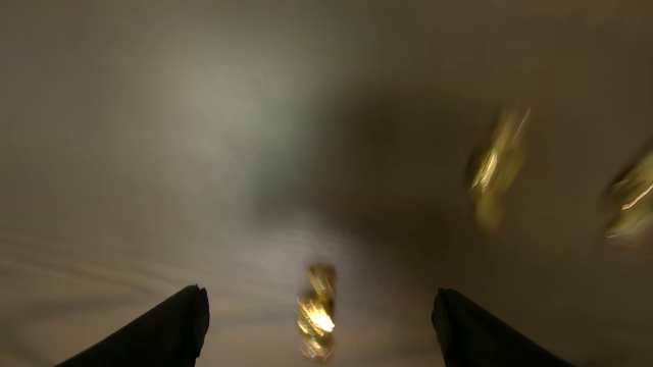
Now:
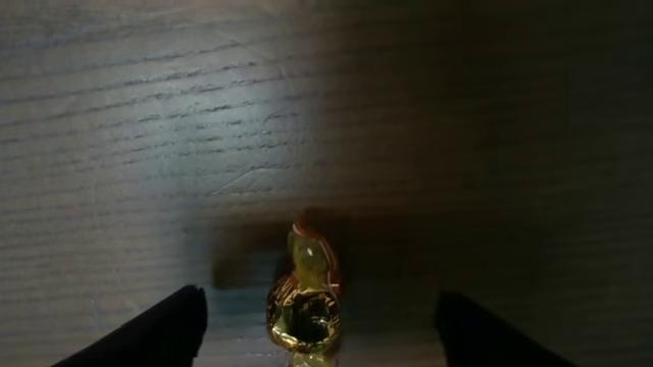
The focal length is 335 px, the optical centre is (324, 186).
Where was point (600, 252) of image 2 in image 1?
out of view
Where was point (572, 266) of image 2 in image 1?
out of view
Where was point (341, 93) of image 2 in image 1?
out of view
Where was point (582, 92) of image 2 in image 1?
out of view
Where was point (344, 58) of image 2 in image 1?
out of view
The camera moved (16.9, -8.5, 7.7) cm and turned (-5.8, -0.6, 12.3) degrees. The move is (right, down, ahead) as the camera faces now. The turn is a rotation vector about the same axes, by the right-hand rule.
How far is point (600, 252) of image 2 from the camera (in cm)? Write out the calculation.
Same point in image 1: out of view, so can't triangulate
Depth by eye ≈ 10.4 cm
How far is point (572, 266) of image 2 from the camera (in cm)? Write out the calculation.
Same point in image 1: out of view, so can't triangulate
Depth by eye ≈ 10.5 cm
